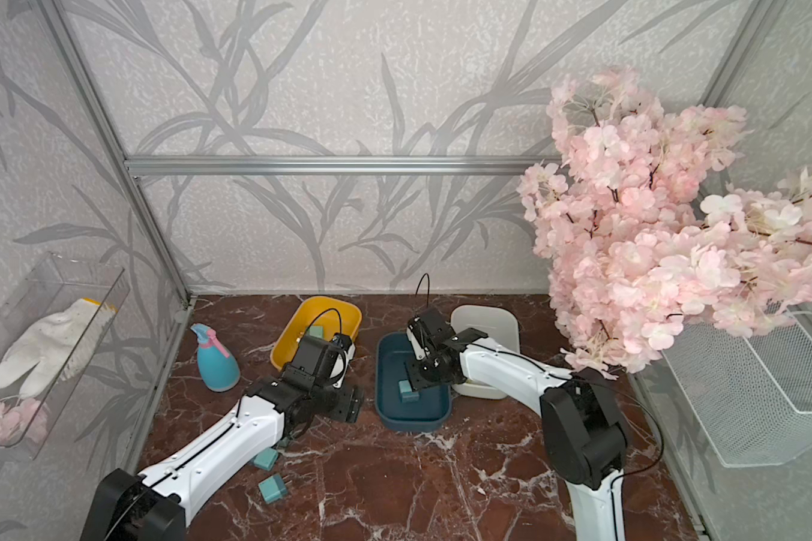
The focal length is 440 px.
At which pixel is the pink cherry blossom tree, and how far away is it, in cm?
(635, 240), 54.1 cm
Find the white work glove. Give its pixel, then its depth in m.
(59, 345), 0.701 m
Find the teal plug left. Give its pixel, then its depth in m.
(267, 459), 0.904 m
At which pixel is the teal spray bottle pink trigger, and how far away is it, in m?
(220, 373), 1.006 m
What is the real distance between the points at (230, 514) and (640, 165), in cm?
92.7
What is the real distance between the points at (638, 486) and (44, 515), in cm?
110.9
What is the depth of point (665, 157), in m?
0.669
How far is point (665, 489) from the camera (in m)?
0.886
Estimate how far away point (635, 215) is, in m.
0.641
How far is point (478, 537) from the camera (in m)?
0.828
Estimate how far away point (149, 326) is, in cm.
111.3
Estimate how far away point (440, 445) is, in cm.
94.8
